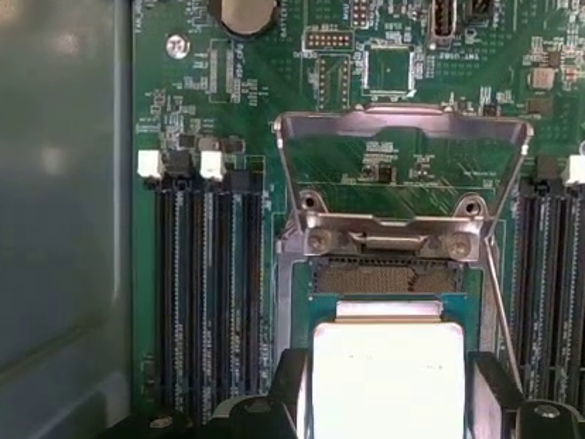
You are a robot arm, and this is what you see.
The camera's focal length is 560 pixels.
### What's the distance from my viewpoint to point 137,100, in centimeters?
Seen from the camera, point 137,100 lies at a depth of 19.7 cm.

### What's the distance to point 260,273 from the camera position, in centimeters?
Point 260,273 appears at a camera distance of 19.5 cm.

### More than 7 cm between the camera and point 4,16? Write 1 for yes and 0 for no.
1

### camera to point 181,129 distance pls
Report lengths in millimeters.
In camera coordinates, point 181,129 has a depth of 196 mm.

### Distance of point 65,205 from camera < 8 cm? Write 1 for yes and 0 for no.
0

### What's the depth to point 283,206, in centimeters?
Relative to the camera, point 283,206 sits at a depth of 19.4 cm.

